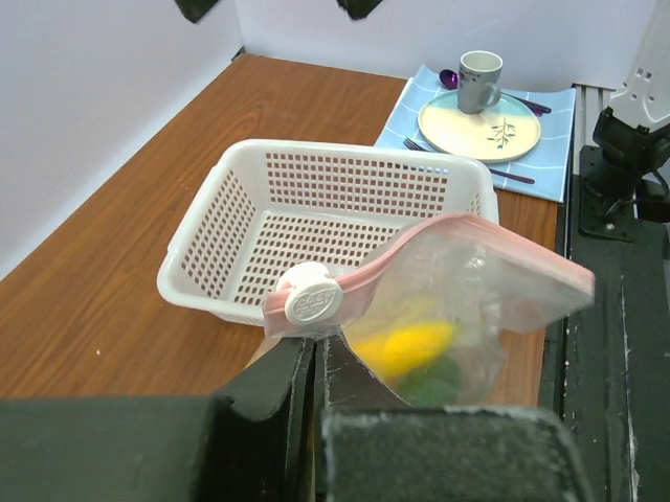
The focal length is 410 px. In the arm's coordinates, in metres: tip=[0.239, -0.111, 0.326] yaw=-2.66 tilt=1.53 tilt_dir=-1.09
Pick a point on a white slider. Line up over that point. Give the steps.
White slider: pixel (312, 299)
Going straight down, the gripper lands at: (355, 484)
Error right in the image ≈ 0.003 m
Error up in the image ≈ -0.016 m, after correcting for the viewing angle (in raw pixels, the point is above the landing spot)
Image right, in the arm's axes = (cos(yaw), sin(yaw)) = (cos(-2.66), sin(-2.66)) = (-0.886, -0.463)
Image up, in the arm's axes = (-sin(yaw), cos(yaw)) = (0.463, -0.886)
Move = error right × image right + error up × image up = 0.003 × (-0.886, -0.463) + (-0.016) × (0.463, -0.886) = (-0.010, 0.013) m
New position = tip + move = (0.239, -0.111) + (-0.010, 0.013) = (0.229, -0.098) m
Length of the move = √((-0.010)² + 0.013²) = 0.016 m
Already lined up (within 0.02 m)? 0.016 < 0.02, so yes
